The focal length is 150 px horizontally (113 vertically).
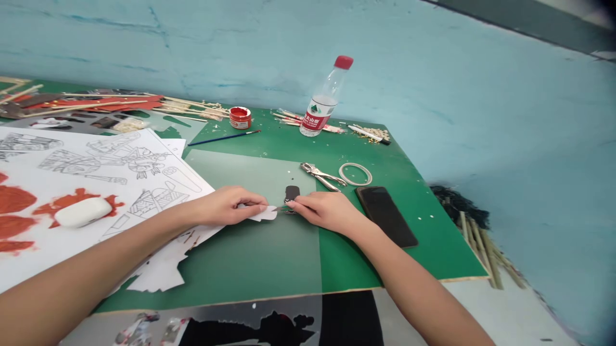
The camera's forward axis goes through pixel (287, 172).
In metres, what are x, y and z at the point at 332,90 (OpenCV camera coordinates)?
(0.098, -0.235, 0.326)

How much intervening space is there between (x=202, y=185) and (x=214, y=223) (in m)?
0.13

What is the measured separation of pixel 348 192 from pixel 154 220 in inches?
14.02

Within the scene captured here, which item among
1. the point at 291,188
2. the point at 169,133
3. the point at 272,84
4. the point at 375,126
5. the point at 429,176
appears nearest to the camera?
the point at 291,188

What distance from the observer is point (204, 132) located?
0.39 m

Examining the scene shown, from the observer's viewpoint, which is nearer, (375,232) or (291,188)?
(375,232)

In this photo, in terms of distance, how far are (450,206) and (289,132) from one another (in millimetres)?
1704

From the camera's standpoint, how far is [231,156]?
35.6 cm

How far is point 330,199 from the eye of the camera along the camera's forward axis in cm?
25.7

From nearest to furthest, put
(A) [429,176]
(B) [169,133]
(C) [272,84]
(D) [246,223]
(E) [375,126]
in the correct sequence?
(D) [246,223] → (B) [169,133] → (C) [272,84] → (E) [375,126] → (A) [429,176]

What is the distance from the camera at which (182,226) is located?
0.650 feet

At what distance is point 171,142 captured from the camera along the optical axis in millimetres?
347

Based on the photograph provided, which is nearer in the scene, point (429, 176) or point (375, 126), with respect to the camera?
point (375, 126)

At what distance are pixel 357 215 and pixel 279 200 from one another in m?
0.15

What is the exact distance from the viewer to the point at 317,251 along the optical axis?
0.26m

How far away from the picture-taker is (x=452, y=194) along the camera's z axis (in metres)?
1.35

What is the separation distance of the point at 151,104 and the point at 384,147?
688 millimetres

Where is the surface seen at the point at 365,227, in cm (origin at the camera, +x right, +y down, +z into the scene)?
(12.8, 12.1, 24.8)

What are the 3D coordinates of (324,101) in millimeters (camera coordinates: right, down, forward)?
(85, -218, 349)

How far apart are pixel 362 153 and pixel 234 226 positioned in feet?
1.38

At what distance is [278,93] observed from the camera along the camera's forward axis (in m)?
0.49

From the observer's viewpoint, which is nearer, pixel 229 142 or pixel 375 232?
pixel 375 232

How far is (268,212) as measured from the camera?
0.855 feet
